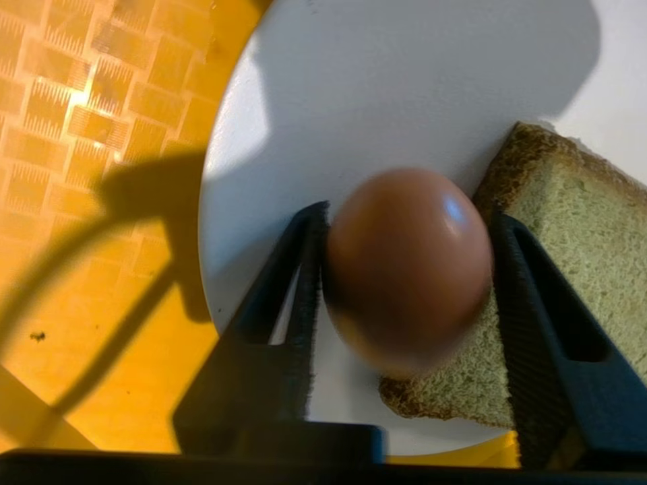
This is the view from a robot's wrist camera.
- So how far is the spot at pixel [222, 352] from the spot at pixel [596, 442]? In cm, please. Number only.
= 6
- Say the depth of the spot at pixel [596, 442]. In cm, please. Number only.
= 6
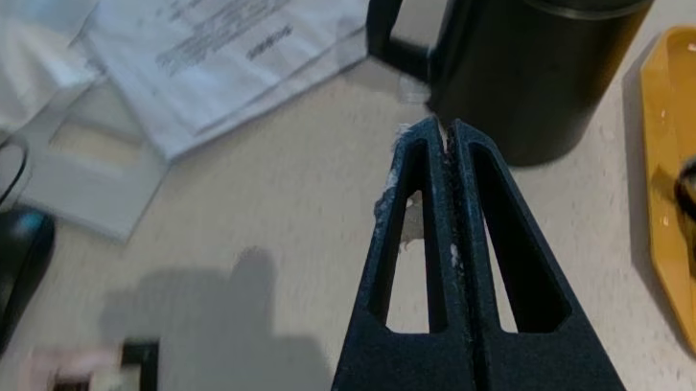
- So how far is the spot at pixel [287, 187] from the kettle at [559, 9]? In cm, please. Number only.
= 25
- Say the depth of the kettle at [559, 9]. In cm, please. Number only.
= 34
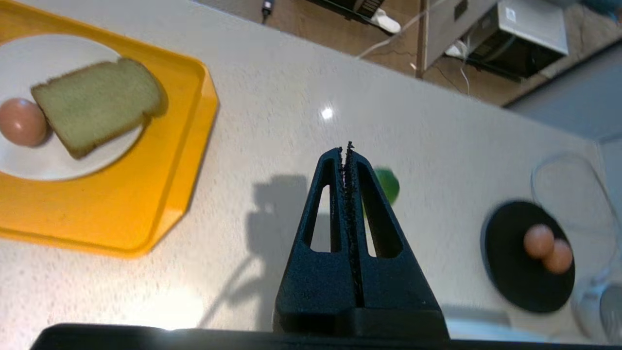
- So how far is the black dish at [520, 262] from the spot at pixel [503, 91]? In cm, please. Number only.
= 147
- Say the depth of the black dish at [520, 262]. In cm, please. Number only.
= 53
